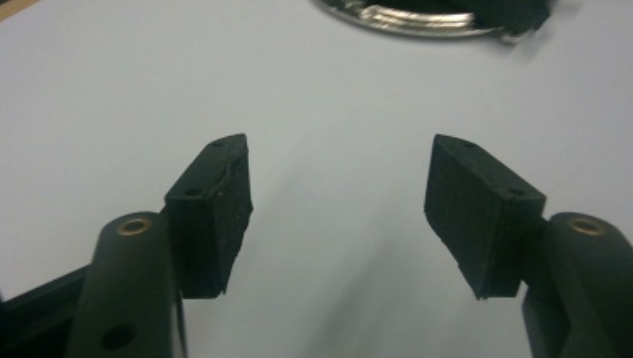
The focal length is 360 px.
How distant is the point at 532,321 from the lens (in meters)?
0.071

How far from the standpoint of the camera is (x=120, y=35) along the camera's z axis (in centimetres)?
27.9

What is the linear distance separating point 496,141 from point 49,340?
182 millimetres

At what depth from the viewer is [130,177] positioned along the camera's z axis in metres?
0.191

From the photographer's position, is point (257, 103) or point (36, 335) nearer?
point (36, 335)

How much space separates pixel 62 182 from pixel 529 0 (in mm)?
290

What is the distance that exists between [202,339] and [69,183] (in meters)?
0.122

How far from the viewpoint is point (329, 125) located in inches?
7.65

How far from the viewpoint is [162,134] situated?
0.207 meters

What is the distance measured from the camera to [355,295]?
0.140m

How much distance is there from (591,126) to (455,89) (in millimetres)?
67

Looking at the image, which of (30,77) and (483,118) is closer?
(483,118)

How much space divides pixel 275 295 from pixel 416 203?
0.239 ft

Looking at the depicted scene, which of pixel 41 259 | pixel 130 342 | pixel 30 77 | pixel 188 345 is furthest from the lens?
pixel 30 77

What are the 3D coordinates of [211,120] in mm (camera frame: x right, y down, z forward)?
(-61, -35, 209)

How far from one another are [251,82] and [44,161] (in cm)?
12.9

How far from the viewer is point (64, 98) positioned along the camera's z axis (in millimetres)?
240

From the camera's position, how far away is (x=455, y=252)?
9.1cm

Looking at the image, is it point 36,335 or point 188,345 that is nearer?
point 36,335

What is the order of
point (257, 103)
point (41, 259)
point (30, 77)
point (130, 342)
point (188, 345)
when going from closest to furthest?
point (130, 342) → point (188, 345) → point (41, 259) → point (257, 103) → point (30, 77)

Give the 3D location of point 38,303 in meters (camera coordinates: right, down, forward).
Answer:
(-0.051, 0.023, 0.064)

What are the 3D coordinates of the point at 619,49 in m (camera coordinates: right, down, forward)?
(0.172, -0.073, 0.199)

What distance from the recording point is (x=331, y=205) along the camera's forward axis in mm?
165
